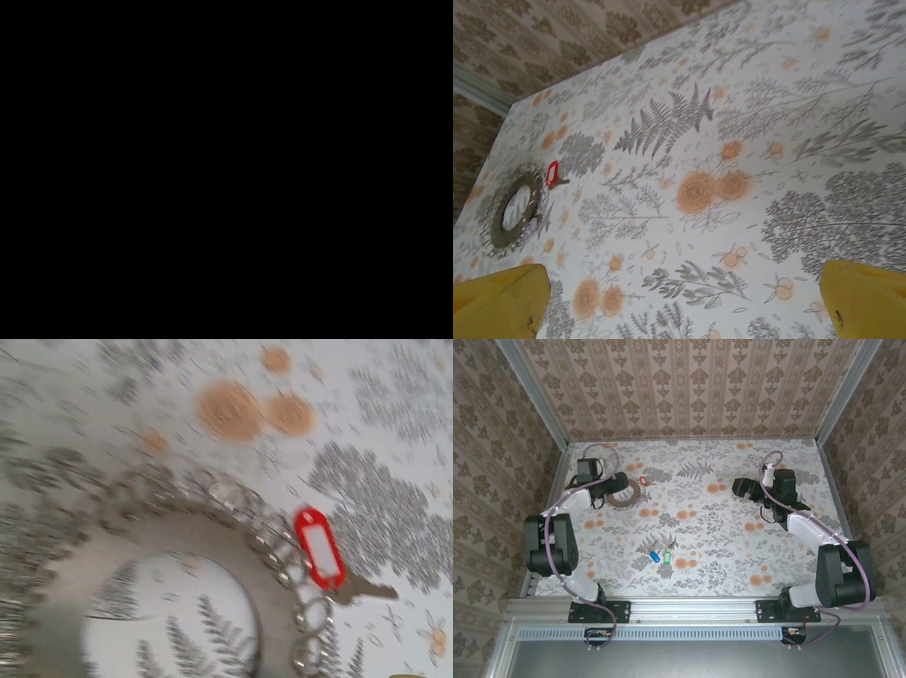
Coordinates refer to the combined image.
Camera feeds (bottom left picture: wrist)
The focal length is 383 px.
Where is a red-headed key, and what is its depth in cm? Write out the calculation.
Location: (319, 547)
Edge pixels: (305, 507), (334, 589)
Size in the image = sqrt((334 - 305)^2 + (589 - 507)^2) = 87 px
Physical size: about 5.1 cm
Distance from the camera = focal length * physical size / size in the image = 383 * 5.1 / 87 = 22.5 cm
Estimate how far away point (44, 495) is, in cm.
18.2
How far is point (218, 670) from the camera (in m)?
0.19
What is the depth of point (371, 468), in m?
0.25
